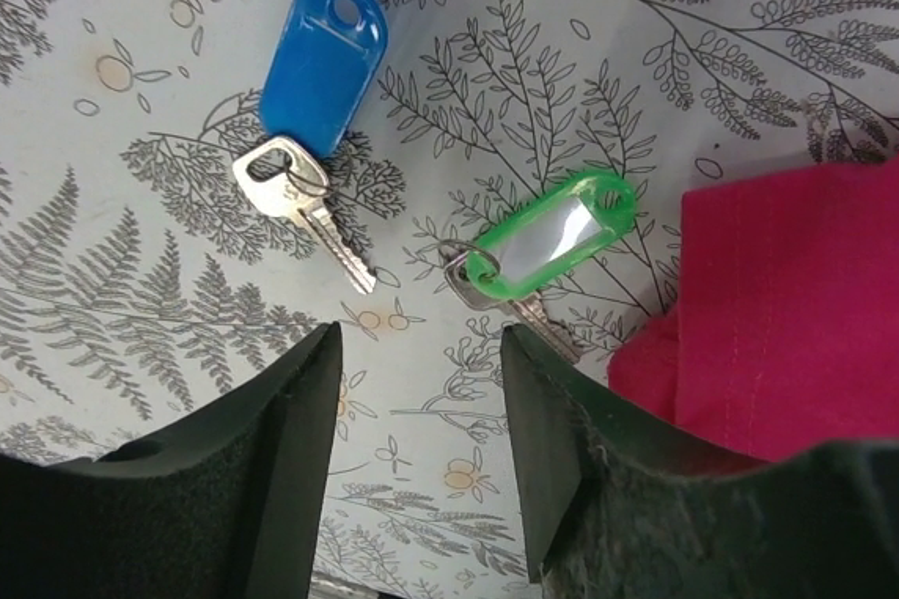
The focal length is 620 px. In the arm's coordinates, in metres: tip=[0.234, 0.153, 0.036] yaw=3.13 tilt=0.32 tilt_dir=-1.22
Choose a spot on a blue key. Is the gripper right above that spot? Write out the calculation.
Blue key: pixel (333, 40)
Spot straight below the gripper: (435, 265)
Error right in the picture ≈ -0.022 m
Error up in the picture ≈ 0.064 m
Picture right, in the arm's axes = (cos(yaw), sin(yaw)) = (cos(3.13), sin(3.13)) = (-1.000, 0.012)
Picture up, in the arm's axes = (-sin(yaw), cos(yaw)) = (-0.012, -1.000)
Move = error right × picture right + error up × picture up = -0.022 × (-1.000, 0.012) + 0.064 × (-0.012, -1.000) = (0.021, -0.064) m
Goal = tip + move = (0.234, 0.153) + (0.021, -0.064) = (0.255, 0.089) m
Distance to move = √(0.021² + (-0.064)²) = 0.067 m
Lined up (within 0.02 m)? 0.067 ≥ 0.02, so no
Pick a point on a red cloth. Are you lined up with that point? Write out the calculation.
Red cloth: pixel (788, 349)
Spot straight below the gripper: (435, 265)
Error right in the picture ≈ 0.087 m
Error up in the picture ≈ -0.001 m
Picture right, in the arm's axes = (cos(yaw), sin(yaw)) = (cos(3.13), sin(3.13)) = (-1.000, 0.012)
Picture up, in the arm's axes = (-sin(yaw), cos(yaw)) = (-0.012, -1.000)
Move = error right × picture right + error up × picture up = 0.087 × (-1.000, 0.012) + (-0.001) × (-0.012, -1.000) = (-0.087, 0.002) m
Goal = tip + move = (0.234, 0.153) + (-0.087, 0.002) = (0.147, 0.155) m
Distance to move = √((-0.087)² + 0.002²) = 0.087 m
Lined up (within 0.02 m)? 0.087 ≥ 0.02, so no
